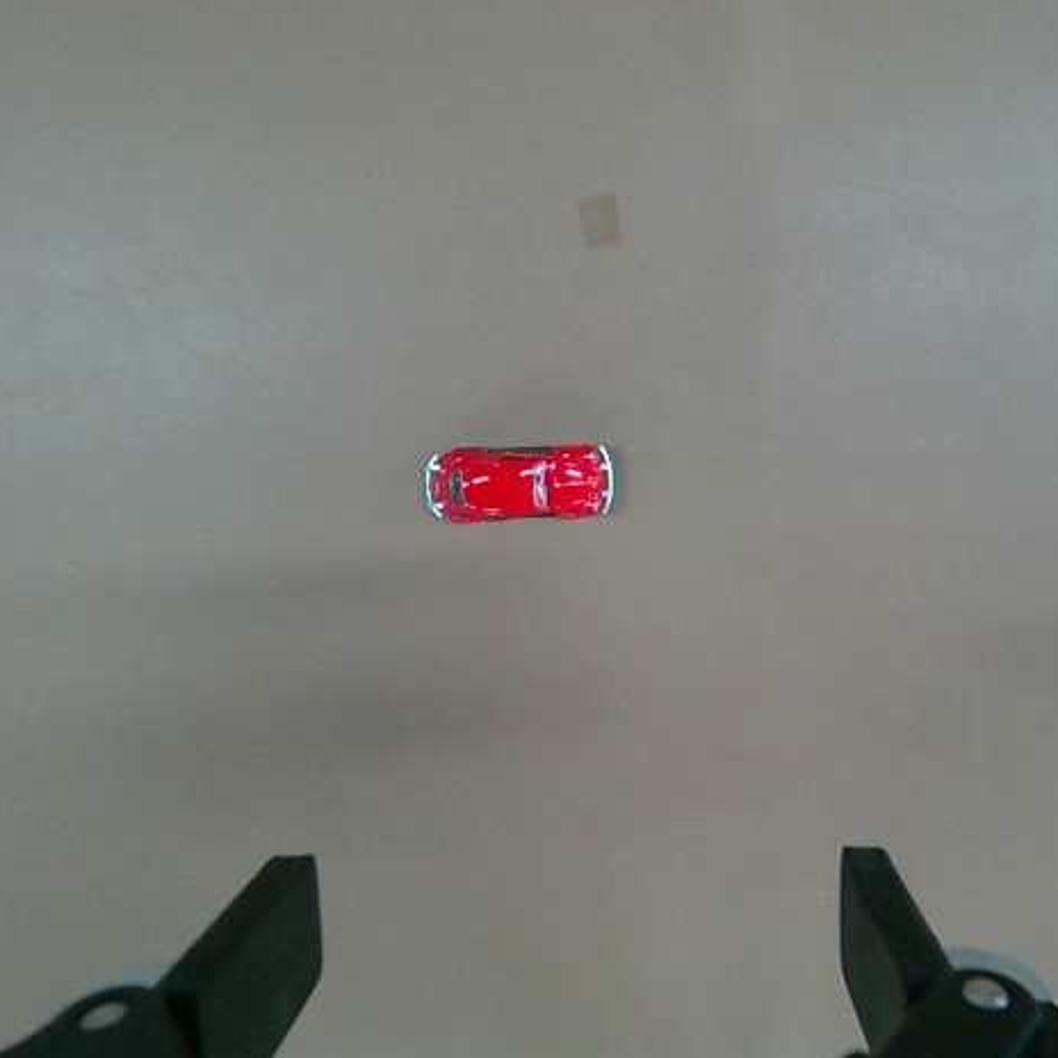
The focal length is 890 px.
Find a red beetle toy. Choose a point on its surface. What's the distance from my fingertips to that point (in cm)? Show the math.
Where the fingertips would meet: pixel (585, 868), depth ≈ 16.4 cm
Red beetle toy: pixel (523, 486), depth ≈ 53.8 cm
Forward = object depth − fingertip depth = 53.8 − 16.4 = 37.4 cm
Right of the fingertips ≈ -6.1 cm
Down from the fingertips ≈ -9.1 cm
Distance = √(forward² + right² + down²) = √(37.4² + (-6.1)² + (-9.1)²) = 39.0 cm
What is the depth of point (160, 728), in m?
0.59
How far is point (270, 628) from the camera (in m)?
0.57
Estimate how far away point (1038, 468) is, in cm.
55.2
